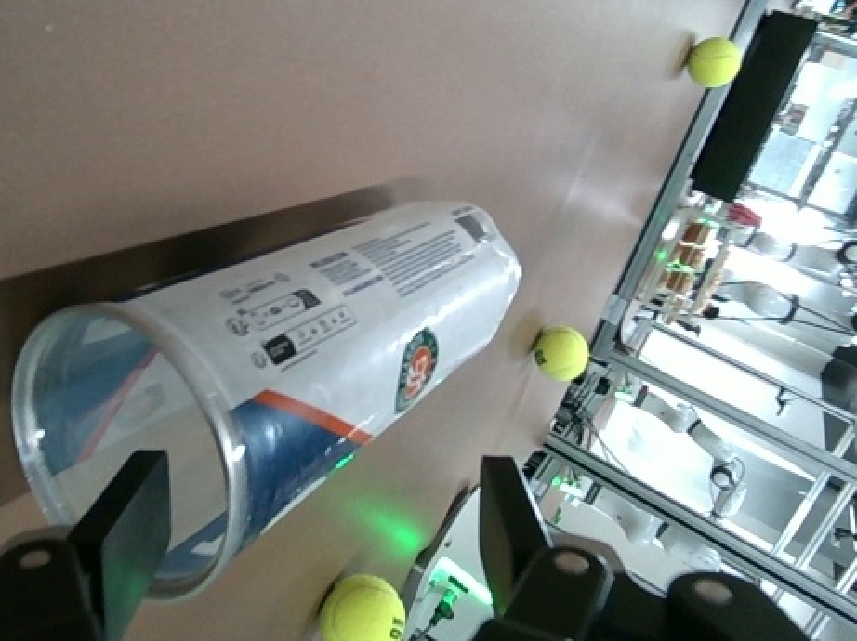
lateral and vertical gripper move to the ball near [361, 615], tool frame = right by 0.3cm; down by 25.0cm
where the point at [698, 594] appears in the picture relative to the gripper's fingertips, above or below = below
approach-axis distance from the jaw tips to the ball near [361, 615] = 34.7cm
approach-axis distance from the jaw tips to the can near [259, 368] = 2.0cm
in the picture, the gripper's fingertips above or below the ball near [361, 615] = above
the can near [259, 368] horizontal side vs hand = left
